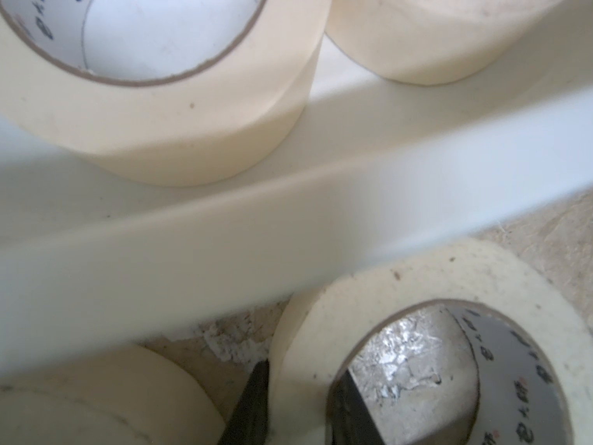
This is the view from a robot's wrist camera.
Operator: Working up from the photo's lower edge, would the cream masking-tape roll at [169, 88] be met sooner than the removed art tape roll at [547, 421]?
Robot: no
Operator: Which sits closer to the frame's left border: the removed art tape roll at [547, 421] or the cream masking-tape roll at [169, 88]?
Robot: the cream masking-tape roll
Operator: Would pulling the cream masking-tape roll at [169, 88] toward the removed art tape roll at [547, 421] mean dragging it to the right in the image?
Robot: yes
